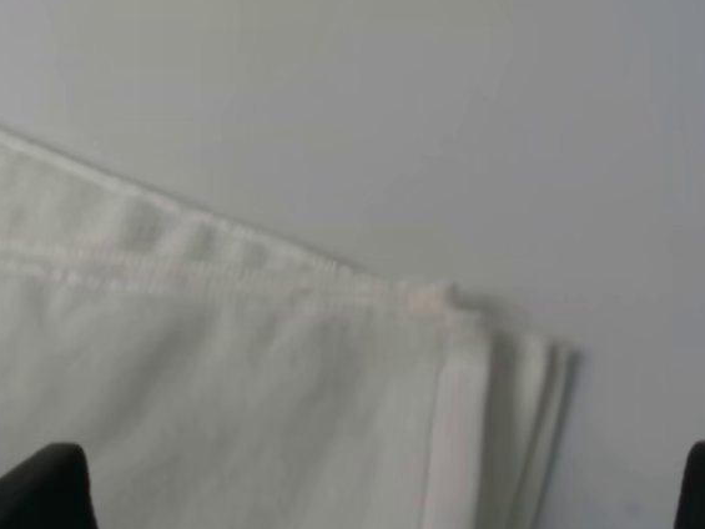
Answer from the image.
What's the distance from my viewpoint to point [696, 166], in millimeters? 345 mm
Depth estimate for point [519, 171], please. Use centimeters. 34.4 cm
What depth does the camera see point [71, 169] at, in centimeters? 33.5 cm
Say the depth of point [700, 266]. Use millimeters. 327 mm
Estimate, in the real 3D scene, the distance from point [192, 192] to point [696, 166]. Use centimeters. 22.8 cm
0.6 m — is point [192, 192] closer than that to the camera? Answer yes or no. yes
